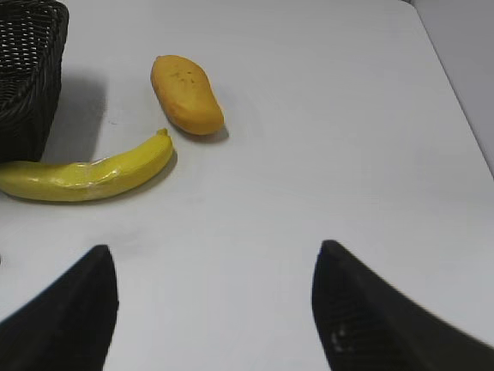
To centre the banana in a zoomed-in view, which direction should the view window pan, right or left? left
With 12 o'clock as straight ahead, which is closer to the direction of the banana for a viewer in front of the camera looking back at it: 3 o'clock or 9 o'clock? 3 o'clock
If y counts upward from the bottom of the image, does max(y of the banana, y of the mango) equal the y of the banana? no
If the image is revealed gradually from the bottom up, which of the mango or the banana appears last? the mango
